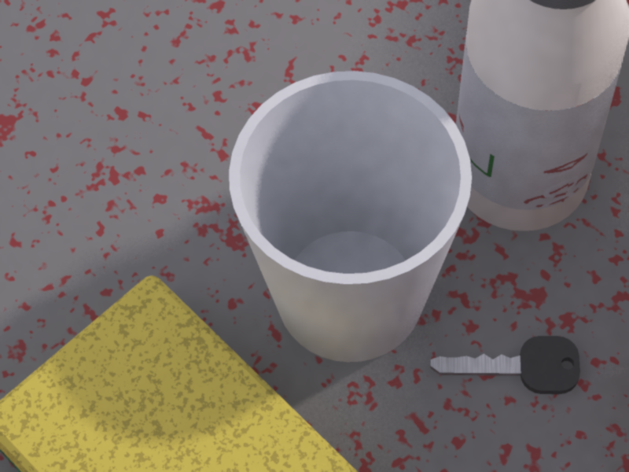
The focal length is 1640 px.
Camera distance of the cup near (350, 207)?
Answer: Maybe 51.8 centimeters.
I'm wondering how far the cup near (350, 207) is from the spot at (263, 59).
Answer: I'd say 7.5 centimeters.
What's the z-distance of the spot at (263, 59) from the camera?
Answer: 56.4 centimeters or so.
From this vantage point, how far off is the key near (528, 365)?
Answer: The camera is 50.8 centimeters from the key near (528, 365).
